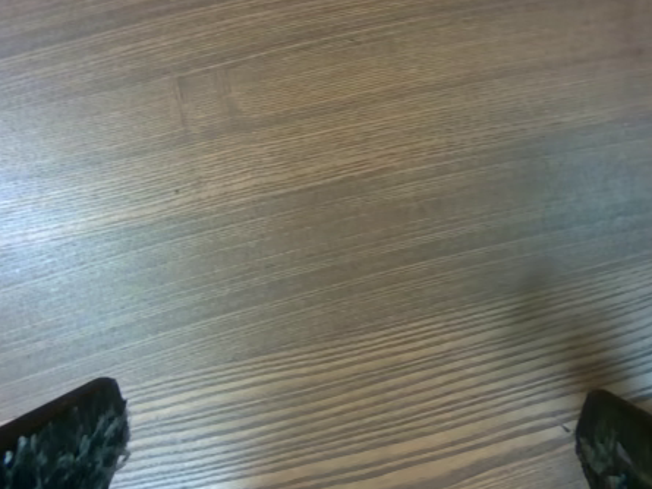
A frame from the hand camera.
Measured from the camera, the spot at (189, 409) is 0.374 meters away.
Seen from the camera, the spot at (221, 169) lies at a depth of 0.370 meters.
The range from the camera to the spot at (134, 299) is 0.369 meters.
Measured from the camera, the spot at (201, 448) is 0.376 meters away.
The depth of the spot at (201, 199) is 0.369 meters.
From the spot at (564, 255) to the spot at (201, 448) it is 0.334 meters.
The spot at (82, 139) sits 0.363 meters from the camera.
